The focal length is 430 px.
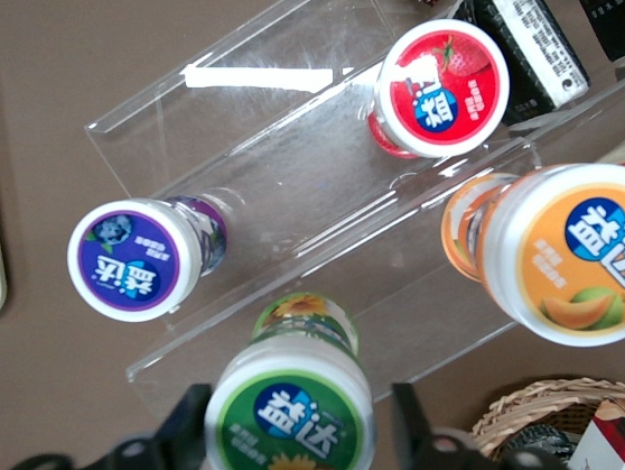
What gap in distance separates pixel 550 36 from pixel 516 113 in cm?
3.9

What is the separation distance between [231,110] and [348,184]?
110 millimetres

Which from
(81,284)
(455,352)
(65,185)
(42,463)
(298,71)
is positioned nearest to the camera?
(42,463)

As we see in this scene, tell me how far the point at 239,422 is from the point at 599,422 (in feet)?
0.837

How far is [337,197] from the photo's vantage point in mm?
350

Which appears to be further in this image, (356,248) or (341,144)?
(341,144)

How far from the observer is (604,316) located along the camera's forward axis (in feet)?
0.401

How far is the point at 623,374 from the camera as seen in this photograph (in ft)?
1.163

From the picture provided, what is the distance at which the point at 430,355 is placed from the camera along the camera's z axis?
217mm

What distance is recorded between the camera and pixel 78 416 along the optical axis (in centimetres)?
39.0

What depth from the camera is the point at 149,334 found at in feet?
1.233

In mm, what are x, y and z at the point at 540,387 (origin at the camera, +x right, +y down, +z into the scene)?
(183, 122, 332)

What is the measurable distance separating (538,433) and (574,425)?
0.027 meters

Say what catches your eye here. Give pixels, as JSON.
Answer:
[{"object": "clear acrylic shelf", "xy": [305, 169]}]

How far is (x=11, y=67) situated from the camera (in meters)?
0.357

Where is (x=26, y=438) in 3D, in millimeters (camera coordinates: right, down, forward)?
(-260, 185, 395)

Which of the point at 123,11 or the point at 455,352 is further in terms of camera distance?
the point at 123,11

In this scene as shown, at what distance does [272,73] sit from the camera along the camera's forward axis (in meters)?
0.343
